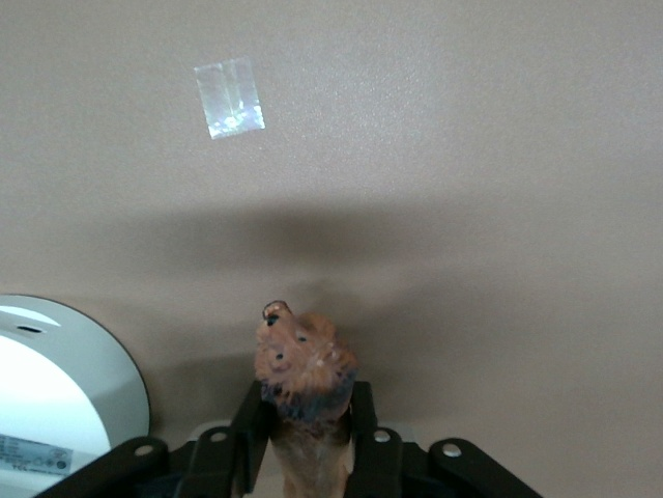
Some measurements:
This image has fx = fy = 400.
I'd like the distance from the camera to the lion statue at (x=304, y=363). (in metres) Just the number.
0.133

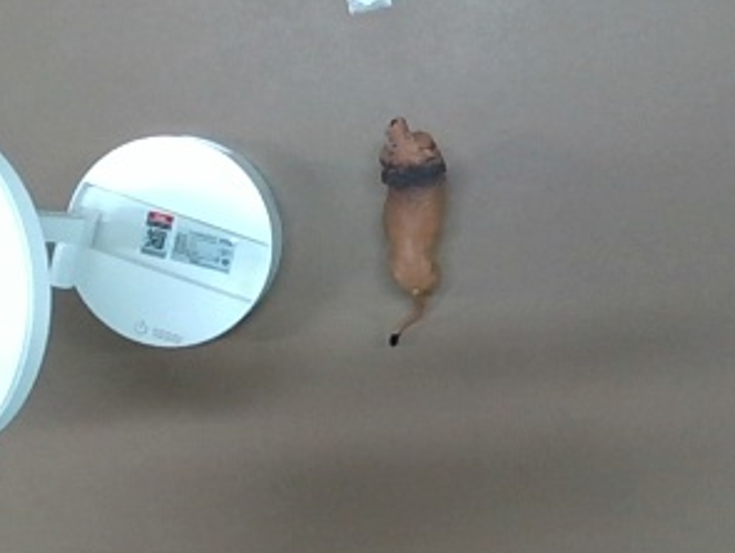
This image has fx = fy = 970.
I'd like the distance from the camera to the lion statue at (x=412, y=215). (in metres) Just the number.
0.501

